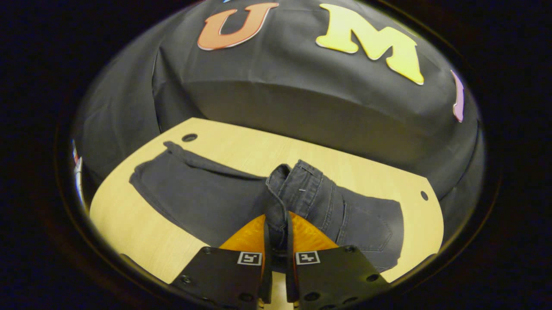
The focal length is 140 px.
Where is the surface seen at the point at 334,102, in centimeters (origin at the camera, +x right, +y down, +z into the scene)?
(16.1, -17.8, 33.4)

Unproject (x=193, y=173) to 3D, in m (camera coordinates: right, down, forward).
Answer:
(-0.170, 0.035, 0.247)

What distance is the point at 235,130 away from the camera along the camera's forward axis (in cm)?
44.8

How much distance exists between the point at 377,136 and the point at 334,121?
0.17 m

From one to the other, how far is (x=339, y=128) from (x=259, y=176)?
11.76 inches

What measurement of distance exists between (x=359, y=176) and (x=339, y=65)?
14.03 inches

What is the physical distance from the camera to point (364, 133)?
0.37 metres

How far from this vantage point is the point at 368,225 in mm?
183

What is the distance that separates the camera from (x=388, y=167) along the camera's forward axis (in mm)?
409

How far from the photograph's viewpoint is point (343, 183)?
1.012ft

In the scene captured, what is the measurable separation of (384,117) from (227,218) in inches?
19.23

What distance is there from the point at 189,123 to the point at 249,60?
0.35m

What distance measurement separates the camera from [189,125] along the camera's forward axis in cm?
44.9

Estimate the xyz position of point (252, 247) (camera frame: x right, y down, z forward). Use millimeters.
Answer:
(-16, 68, 74)

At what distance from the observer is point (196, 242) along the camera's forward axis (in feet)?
0.46

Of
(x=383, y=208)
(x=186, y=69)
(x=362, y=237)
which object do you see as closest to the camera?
(x=362, y=237)

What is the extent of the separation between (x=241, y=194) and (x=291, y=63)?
0.39 metres

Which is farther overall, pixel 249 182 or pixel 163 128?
pixel 163 128

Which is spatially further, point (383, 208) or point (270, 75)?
point (270, 75)

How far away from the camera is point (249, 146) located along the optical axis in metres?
0.38

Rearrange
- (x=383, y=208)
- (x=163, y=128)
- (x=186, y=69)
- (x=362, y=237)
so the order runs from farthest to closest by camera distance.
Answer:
(x=163, y=128), (x=186, y=69), (x=383, y=208), (x=362, y=237)

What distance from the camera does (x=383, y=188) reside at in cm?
30.5

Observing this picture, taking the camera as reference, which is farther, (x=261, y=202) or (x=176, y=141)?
(x=176, y=141)
